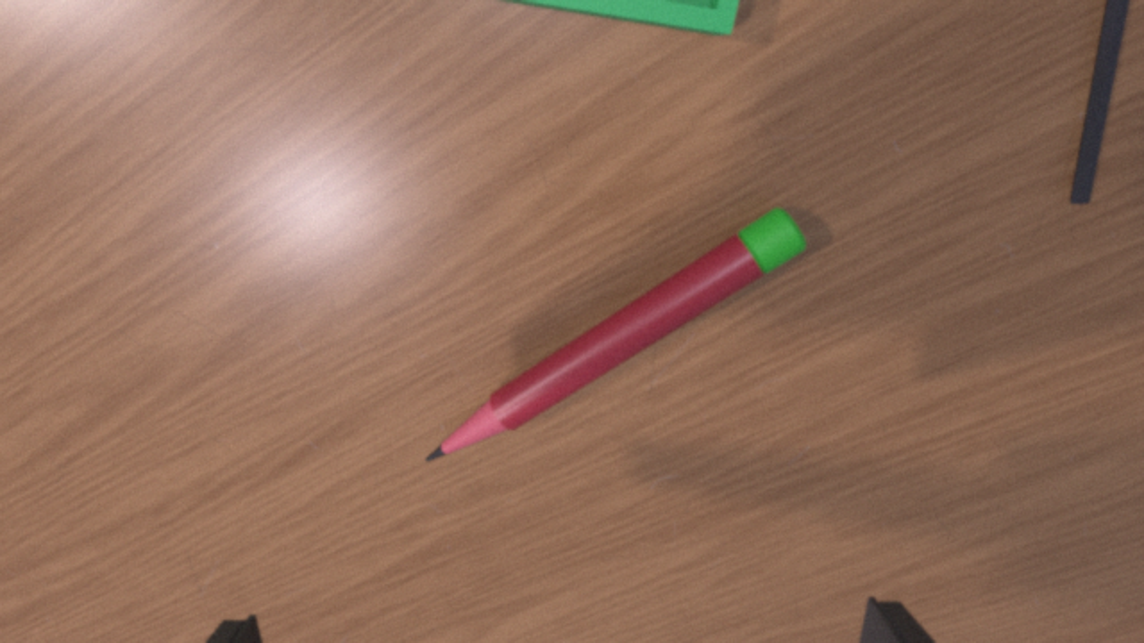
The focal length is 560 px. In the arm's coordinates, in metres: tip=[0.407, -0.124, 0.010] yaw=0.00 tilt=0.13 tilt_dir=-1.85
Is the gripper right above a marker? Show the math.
Marker: at (635, 327)
Where the gripper would land: (570, 399)
Error right in the image ≈ 0.016 m
Error up in the image ≈ 0.029 m
Image right, in the arm's axes = (cos(yaw), sin(yaw)) = (cos(0.00), sin(0.00)) = (1.000, 0.000)
Image up, in the arm's axes = (-sin(yaw), cos(yaw)) = (0.000, 1.000)
Move = error right · image right + error up · image up = 0.016 · (1.000, 0.000) + 0.029 · (0.000, 1.000) = (0.016, 0.029) m
Target = tip + move = (0.407, -0.124) + (0.016, 0.029) = (0.423, -0.095) m
Length of the move = √(0.016² + 0.029²) = 0.033 m
Lined up (within 0.02 m)? 0.033 ≥ 0.02, so no
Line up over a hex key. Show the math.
Hex key: at (1098, 99)
Where the gripper would land: (570, 399)
Error right in the image ≈ 0.119 m
Error up in the image ≈ 0.083 m
Image right, in the arm's axes = (cos(yaw), sin(yaw)) = (cos(0.00), sin(0.00)) = (1.000, 0.000)
Image up, in the arm's axes = (-sin(yaw), cos(yaw)) = (0.000, 1.000)
Move = error right · image right + error up · image up = 0.119 · (1.000, 0.000) + 0.083 · (0.000, 1.000) = (0.119, 0.083) m
Target = tip + move = (0.407, -0.124) + (0.119, 0.083) = (0.526, -0.041) m
Length of the move = √(0.119² + 0.083²) = 0.145 m
Lined up before moving (within 0.02 m)? 0.145 ≥ 0.02, so no
